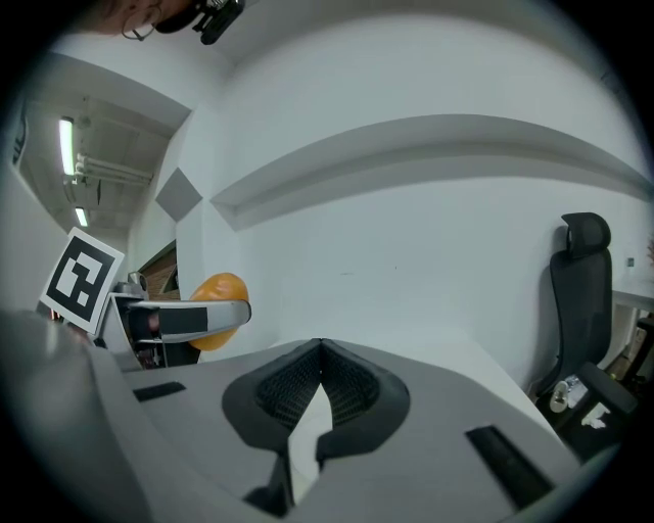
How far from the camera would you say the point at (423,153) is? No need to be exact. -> About 43 cm.
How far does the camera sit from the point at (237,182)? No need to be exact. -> About 55 cm.
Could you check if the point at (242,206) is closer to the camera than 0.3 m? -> No.
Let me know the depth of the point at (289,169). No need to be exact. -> About 53 cm.
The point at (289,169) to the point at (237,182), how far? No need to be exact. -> About 23 cm.
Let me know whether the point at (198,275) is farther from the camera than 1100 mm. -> No.
